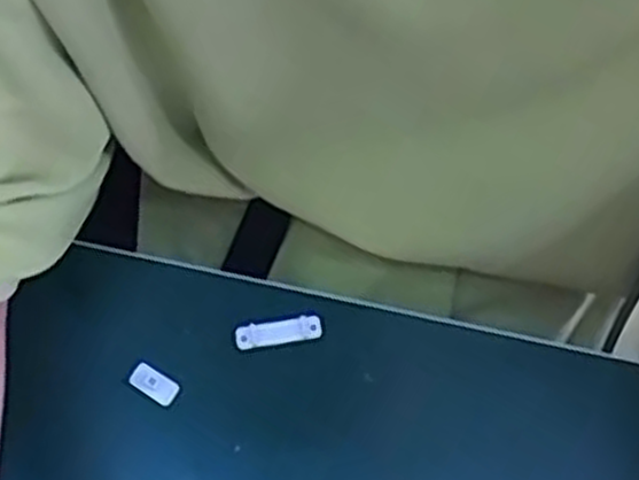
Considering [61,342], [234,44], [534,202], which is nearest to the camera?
[234,44]

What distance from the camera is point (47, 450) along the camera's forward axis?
1.255ft

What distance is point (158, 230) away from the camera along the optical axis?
0.488m

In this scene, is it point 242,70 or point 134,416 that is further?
point 134,416

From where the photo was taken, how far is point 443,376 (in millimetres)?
401

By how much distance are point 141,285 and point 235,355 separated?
0.170ft

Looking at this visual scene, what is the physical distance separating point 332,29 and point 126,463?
0.202 metres

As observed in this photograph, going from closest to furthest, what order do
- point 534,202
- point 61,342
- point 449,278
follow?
1. point 534,202
2. point 61,342
3. point 449,278

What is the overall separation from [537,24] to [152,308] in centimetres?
20.8

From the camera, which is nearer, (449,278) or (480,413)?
(480,413)

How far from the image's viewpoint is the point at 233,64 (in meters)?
0.326

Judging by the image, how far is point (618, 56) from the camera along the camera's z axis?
28.3 centimetres

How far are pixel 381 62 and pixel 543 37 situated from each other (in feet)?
0.185

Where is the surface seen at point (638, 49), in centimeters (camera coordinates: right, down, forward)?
(9.6, -5.7, 27.7)

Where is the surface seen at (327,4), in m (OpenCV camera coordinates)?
(0.003, -0.077, 0.298)

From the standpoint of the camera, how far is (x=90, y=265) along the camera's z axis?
0.398 meters

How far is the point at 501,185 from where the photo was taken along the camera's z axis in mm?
350

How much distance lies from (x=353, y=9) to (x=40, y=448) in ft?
0.729

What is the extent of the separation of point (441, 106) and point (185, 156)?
0.126 meters

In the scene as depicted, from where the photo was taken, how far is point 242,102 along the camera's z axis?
34.7cm

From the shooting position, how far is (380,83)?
0.324 meters

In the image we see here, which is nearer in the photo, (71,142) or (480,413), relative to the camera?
(71,142)

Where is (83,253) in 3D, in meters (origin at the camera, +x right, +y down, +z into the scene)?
(-0.103, 0.006, 0.397)
